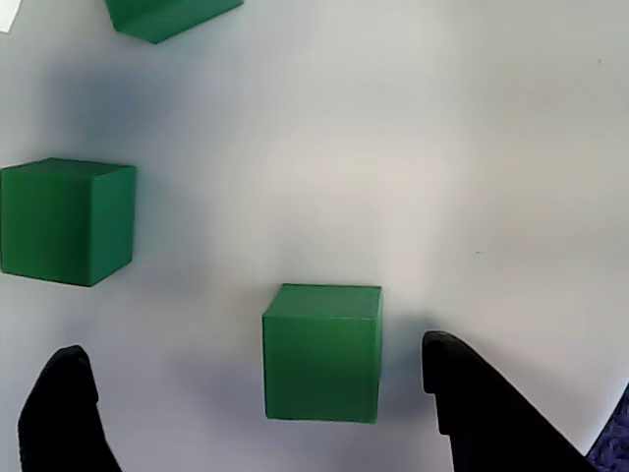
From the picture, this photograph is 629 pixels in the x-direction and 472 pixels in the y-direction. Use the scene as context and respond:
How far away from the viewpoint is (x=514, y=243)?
0.354 feet

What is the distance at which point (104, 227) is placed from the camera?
95mm

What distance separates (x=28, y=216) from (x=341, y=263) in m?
0.07

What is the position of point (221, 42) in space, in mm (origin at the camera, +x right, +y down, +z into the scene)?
(-28, -40, 106)

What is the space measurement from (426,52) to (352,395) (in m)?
0.07

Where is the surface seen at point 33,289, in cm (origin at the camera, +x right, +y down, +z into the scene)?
(-8.3, 1.5, 11.5)

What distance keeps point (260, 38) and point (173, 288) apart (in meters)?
0.06

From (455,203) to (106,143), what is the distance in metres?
0.08

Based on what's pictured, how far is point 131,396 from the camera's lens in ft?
0.39

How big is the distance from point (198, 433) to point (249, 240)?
0.05 meters

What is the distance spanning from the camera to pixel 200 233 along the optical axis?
0.11m

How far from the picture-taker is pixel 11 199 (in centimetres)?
8.5

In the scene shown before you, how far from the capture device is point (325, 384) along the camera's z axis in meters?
0.09

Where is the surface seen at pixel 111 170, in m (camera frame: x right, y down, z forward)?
(-0.049, -0.013, 0.099)

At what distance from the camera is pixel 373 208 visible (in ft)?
0.36

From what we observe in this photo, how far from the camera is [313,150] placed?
0.11 m

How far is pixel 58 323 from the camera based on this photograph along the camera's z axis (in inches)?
4.57
